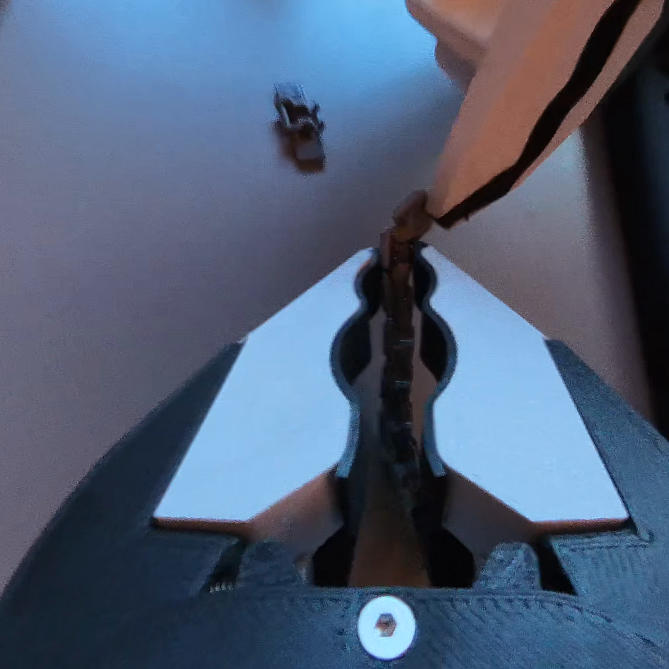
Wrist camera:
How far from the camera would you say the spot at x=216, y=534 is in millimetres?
69 millimeters from the camera.

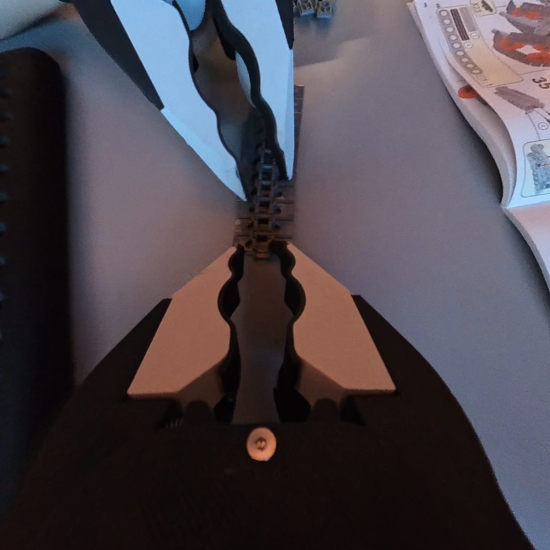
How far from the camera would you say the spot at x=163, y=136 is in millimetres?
180 millimeters from the camera.

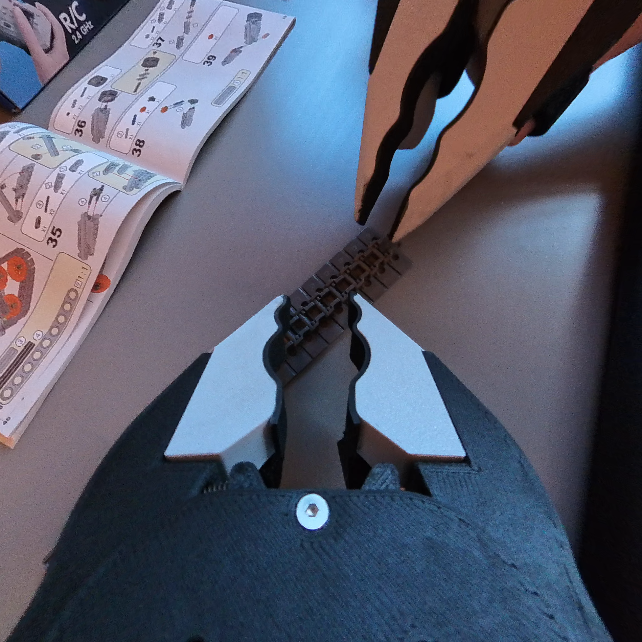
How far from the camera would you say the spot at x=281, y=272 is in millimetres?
171 millimeters from the camera.

